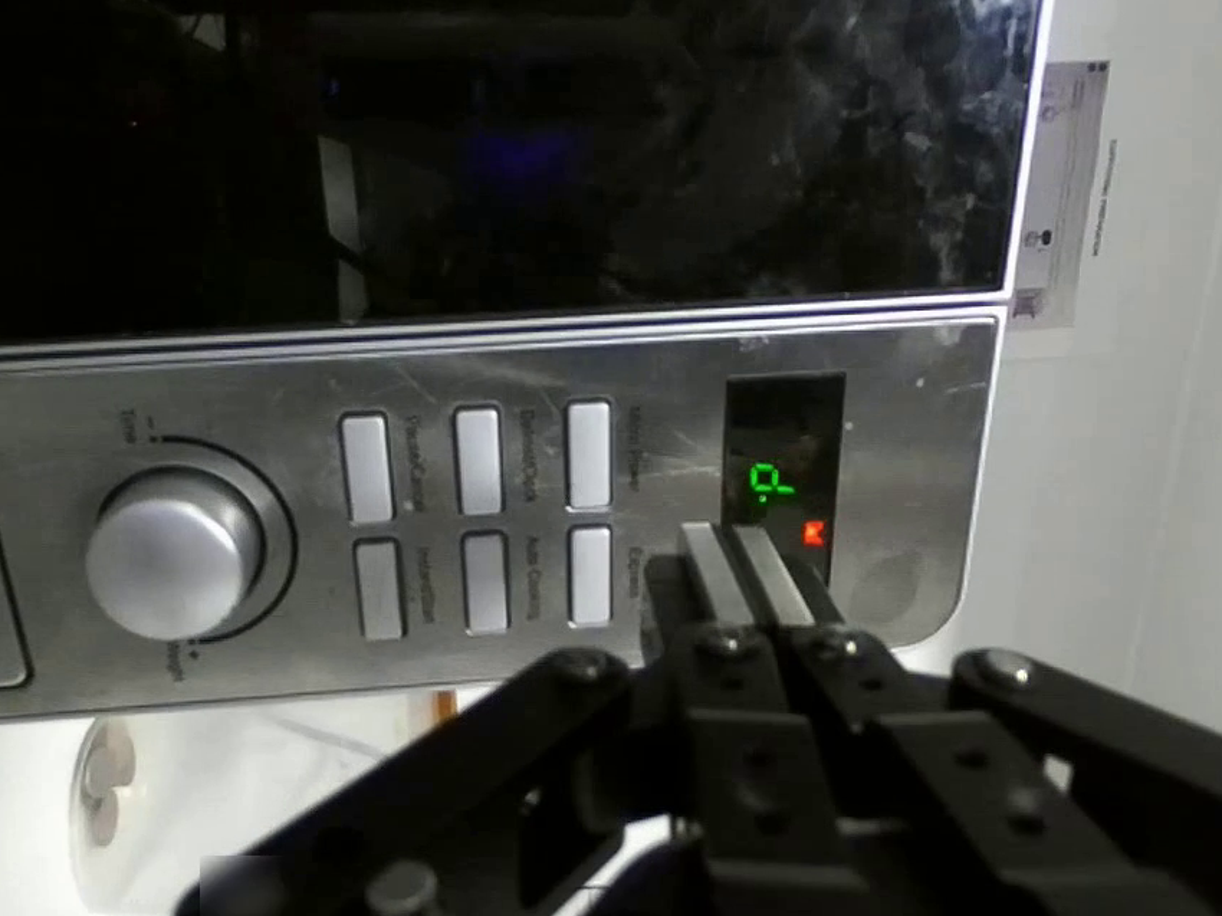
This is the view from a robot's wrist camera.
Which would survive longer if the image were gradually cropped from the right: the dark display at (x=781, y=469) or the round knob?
the round knob
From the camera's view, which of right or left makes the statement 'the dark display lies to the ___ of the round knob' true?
right
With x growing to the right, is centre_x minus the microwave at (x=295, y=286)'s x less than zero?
no
